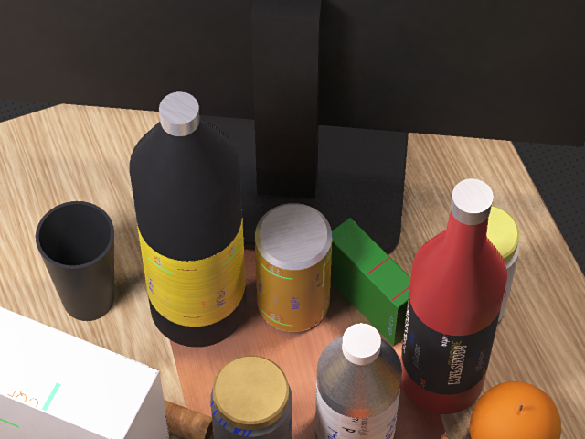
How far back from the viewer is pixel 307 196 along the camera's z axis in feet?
5.227

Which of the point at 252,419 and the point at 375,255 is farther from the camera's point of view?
the point at 375,255

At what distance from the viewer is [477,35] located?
4.603ft

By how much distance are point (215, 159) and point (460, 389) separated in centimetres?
30.9

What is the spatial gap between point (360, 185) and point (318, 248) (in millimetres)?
180

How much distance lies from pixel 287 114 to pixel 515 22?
221 mm

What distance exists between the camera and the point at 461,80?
1.458 m

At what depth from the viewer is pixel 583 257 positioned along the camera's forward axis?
7.492 feet

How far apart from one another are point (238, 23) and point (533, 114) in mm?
276

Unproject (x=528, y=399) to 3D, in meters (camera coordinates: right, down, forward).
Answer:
(0.198, 0.151, 1.423)

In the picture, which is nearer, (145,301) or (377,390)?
(377,390)

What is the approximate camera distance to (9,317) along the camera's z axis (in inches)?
50.67

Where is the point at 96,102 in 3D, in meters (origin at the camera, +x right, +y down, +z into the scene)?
(-0.178, -0.106, 1.543)

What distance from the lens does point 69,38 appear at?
57.64 inches

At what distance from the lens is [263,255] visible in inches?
56.63

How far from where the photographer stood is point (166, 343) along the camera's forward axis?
1529 mm
